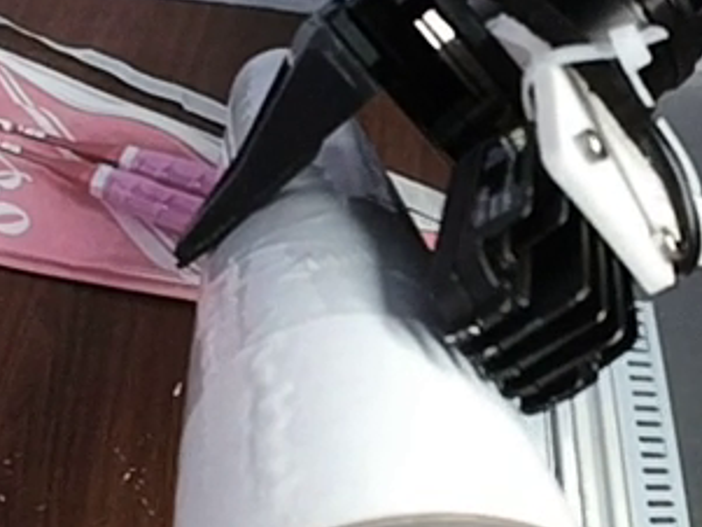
The spot at pixel <208, 285> nearer to the lens than the spot at pixel <271, 472>?
Answer: no
How far away does the spot at pixel <411, 397> sit from the point where this was shot? A rough figure will do.
Answer: Measured from the camera, the spot at pixel <411, 397> is 12 centimetres away.
How far from the camera would you say the spot at pixel <663, 327> is? A rough figure will do.
Answer: The camera's distance to the spot at pixel <663, 327> comes out to 52 centimetres.
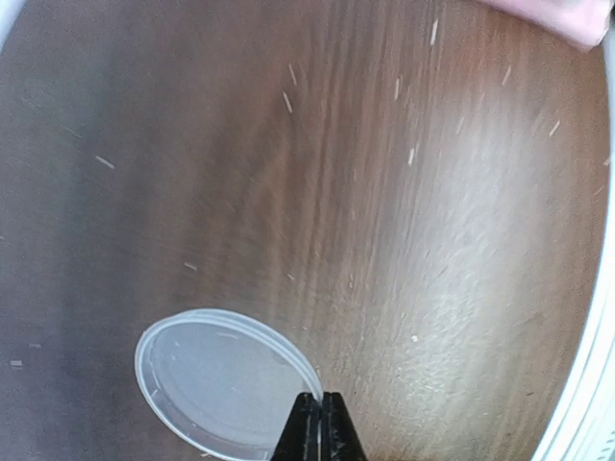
How far away does the spot at pixel <180, 246> sit from the point where this was shot? A rough figure will do.
Answer: Measured from the camera, the spot at pixel <180, 246> is 21 centimetres away.
How far from the camera would you say the spot at pixel <430, 191> is? A rough figure will do.
Answer: The camera's distance to the spot at pixel <430, 191> comes out to 20 centimetres.
